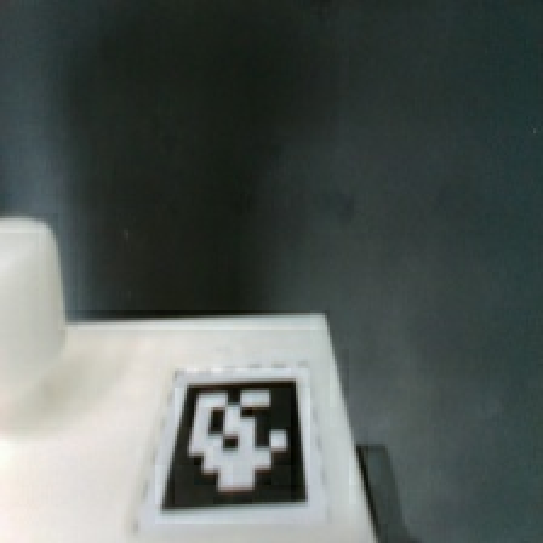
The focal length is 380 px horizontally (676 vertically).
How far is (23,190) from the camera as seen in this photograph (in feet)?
0.42

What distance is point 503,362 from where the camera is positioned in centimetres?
14.5

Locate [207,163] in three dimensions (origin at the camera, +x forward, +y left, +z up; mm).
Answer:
(128, 23, 20)

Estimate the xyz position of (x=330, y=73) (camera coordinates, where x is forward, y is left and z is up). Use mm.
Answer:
(124, -18, 35)

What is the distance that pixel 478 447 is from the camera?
152 millimetres

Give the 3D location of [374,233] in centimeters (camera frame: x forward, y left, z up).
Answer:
(13.4, -3.5, 0.7)

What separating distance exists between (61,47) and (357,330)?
112 millimetres

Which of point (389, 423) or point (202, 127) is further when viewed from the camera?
point (389, 423)

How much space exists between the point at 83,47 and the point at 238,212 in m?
0.06

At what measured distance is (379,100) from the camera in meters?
0.13

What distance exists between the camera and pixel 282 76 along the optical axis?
0.405ft

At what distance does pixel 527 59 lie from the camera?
0.12m

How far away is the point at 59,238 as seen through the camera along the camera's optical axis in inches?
5.20

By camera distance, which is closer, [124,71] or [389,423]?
[124,71]

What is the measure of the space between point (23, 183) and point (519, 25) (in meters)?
0.17

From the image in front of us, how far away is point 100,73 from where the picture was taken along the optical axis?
122 mm

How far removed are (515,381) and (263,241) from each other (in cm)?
10.2

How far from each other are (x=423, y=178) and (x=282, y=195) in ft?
0.16

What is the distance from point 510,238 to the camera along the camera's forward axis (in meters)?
0.14

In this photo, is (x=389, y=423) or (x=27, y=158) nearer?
(x=27, y=158)

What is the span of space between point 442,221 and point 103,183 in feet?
0.38
